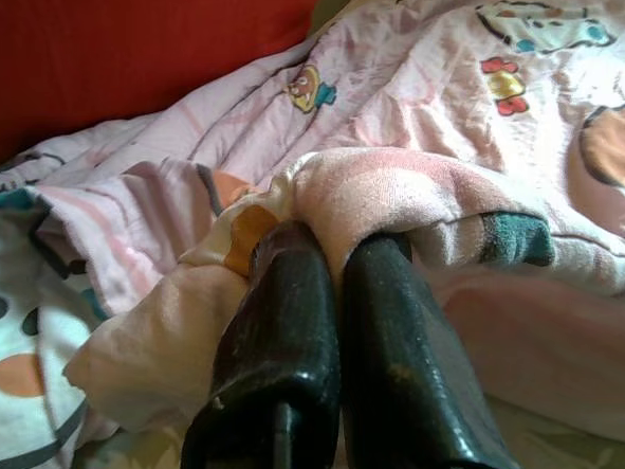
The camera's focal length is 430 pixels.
<question>Point (306,179) is it farther from camera than point (143,353)?</question>
<answer>no</answer>
<question>Point (181,265) from point (21,73), distance, in cm?</question>
<answer>28.1</answer>
<question>Distance between point (306,179) and point (143,353) please
Answer in cm.</question>
<answer>6.7</answer>
<question>Along the viewing direction, how far away is point (565,182), in cm?</question>
<answer>43.6</answer>
<question>Need to know how much deeper point (181,265) is than point (457,210). Answer in cm.</question>
<answer>3.6</answer>
<question>between point (21,73) and point (48,336) which is further from camera</question>
<answer>point (21,73)</answer>
